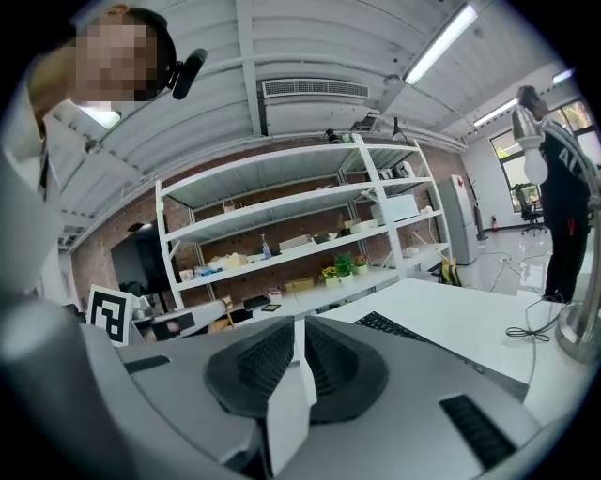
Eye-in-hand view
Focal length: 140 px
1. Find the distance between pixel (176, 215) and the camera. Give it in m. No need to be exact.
Around 1.6 m
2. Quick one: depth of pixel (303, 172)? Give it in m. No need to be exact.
Around 1.6 m
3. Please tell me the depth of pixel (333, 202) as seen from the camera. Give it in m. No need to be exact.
Around 1.6 m
